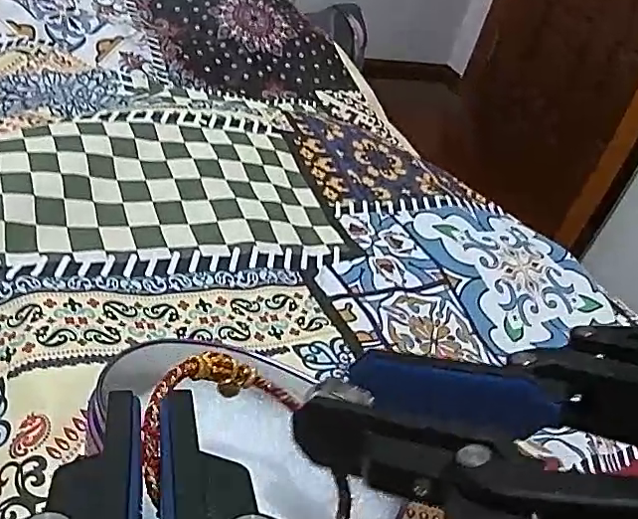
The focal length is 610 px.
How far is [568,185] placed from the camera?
1882 mm

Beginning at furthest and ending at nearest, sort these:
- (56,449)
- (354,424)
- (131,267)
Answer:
(131,267) > (56,449) > (354,424)

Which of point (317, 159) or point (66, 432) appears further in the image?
point (317, 159)

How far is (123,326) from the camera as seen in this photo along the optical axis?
0.225 m

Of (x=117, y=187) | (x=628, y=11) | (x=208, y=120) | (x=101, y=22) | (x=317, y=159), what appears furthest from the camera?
(x=628, y=11)

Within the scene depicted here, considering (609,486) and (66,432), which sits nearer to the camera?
(609,486)

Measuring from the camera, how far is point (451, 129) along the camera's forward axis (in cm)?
208.6

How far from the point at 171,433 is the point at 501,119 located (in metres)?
2.181

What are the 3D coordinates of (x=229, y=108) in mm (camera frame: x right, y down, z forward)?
(-54, -94, 372)

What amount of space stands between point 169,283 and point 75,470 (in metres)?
0.173

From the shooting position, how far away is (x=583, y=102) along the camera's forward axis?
180.1cm

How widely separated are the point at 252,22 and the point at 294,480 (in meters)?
0.624

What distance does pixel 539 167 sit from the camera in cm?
198.5

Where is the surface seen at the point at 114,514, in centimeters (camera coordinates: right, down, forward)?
(-2.7, 3.7, 7.8)

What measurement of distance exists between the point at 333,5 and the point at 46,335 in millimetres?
1664

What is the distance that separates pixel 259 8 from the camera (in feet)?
2.285

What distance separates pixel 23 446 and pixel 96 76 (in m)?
0.349

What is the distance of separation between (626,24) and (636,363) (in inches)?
73.43

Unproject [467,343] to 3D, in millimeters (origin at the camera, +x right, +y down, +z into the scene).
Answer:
(78, 42, 306)

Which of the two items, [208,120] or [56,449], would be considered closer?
[56,449]

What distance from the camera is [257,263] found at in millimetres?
286

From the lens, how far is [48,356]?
0.198m

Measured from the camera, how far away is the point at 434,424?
0.130m
